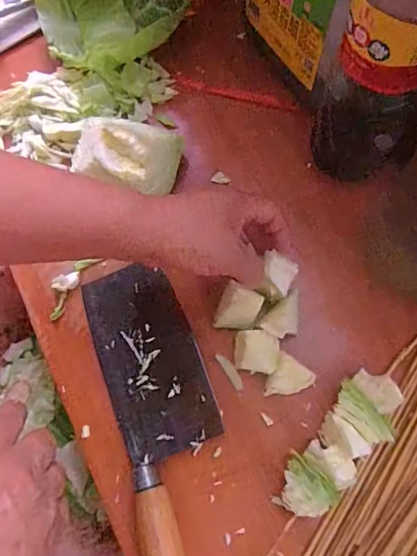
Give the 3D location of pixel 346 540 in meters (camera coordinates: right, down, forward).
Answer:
(0.106, 0.198, 0.368)

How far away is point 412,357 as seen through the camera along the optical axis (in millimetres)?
401

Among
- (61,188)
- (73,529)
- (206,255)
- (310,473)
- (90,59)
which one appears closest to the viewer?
(61,188)

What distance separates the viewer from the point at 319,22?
37.8 cm

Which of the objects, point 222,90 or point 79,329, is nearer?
point 79,329

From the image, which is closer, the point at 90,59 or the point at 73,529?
the point at 90,59

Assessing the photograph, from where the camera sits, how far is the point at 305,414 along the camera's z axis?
0.40 m

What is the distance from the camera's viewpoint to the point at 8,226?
0.28 m

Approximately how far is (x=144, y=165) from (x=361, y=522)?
347mm

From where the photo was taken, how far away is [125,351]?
41.5cm

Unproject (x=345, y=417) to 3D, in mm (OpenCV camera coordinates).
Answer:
(109, 109, 373)

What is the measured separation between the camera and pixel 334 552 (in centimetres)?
36.8

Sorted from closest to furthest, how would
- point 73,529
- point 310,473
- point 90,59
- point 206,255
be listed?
point 206,255 < point 310,473 < point 90,59 < point 73,529

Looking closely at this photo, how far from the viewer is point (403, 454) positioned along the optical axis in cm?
37.8

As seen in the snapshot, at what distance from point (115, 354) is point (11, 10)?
423mm

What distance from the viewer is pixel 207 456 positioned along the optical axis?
39.6 cm

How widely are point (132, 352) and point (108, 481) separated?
0.10 meters

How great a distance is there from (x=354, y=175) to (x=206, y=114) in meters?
0.17

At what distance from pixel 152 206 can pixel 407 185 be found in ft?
0.87

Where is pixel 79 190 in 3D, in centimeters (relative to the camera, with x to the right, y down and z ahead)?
(-8.3, -5.8, 29.1)

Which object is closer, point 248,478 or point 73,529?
point 248,478

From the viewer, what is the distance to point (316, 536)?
37.4 centimetres

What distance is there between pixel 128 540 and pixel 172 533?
41 millimetres
